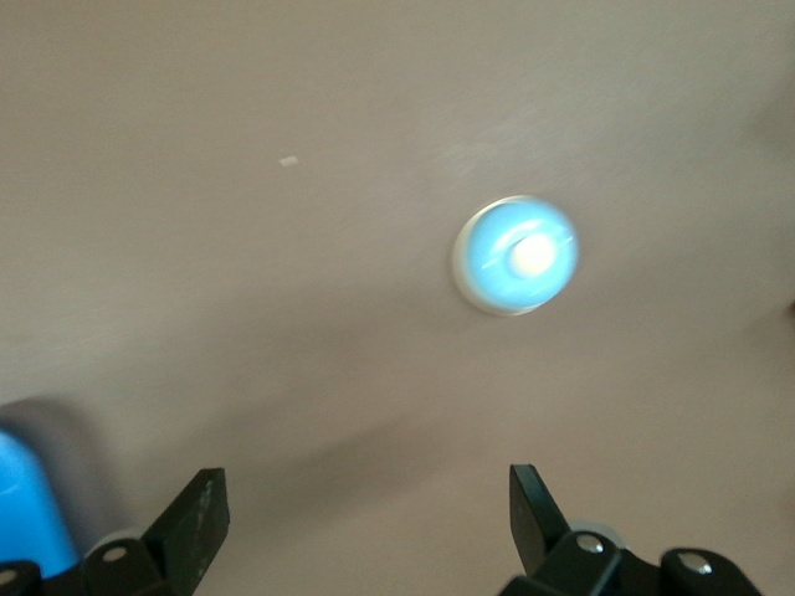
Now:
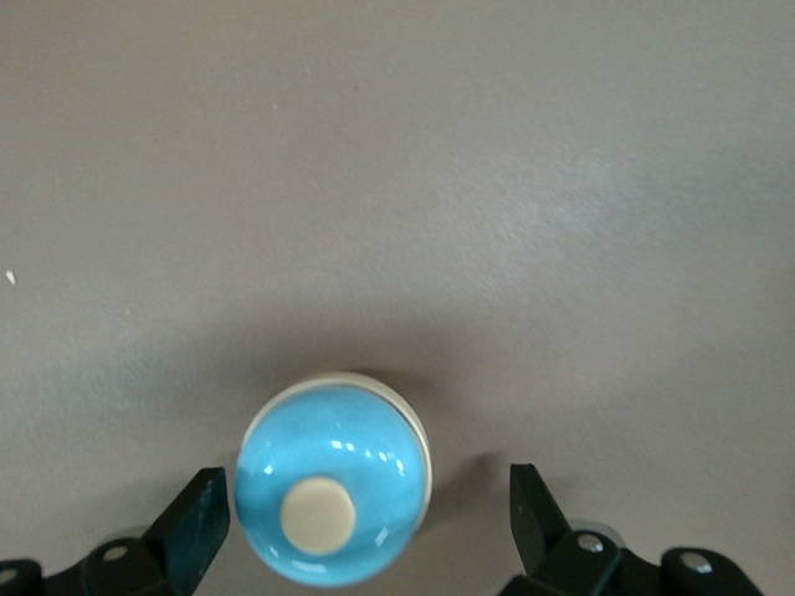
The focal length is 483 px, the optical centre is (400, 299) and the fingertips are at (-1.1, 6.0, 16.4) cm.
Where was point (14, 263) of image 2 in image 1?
[295, 153]
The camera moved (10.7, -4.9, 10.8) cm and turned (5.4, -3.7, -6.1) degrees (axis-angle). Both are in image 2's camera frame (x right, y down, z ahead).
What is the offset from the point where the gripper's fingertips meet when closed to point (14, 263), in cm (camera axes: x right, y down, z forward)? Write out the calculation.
In image 1: (295, 153)
Lens distortion: small
Corrected for the turn = (295, 153) rotated by (-5.4, 3.7, 6.1) degrees = (342, 194)
Disparity in x = 342 - 14 = 328 px
Pixels from centre = 342 - 400 = -58 px
Depth = (focal length × move right - pixels from centre × move ahead) / disparity = (483 × 10.7 - (-58) × 10.8) / 328 = (5168.1 - (-626.4)) / 328 = 5794.5 / 328 = 17.7 cm
Right of the camera ≈ -14.4 cm
Down from the camera ≈ -1.3 cm
Offset = (right, down, depth) - fingertips = (-14.4, -1.3, 17.7) - (-1.1, 6.0, 16.4) = (-13.3, -7.3, 1.3) cm
If I closed now, would that point be between the fingertips? no
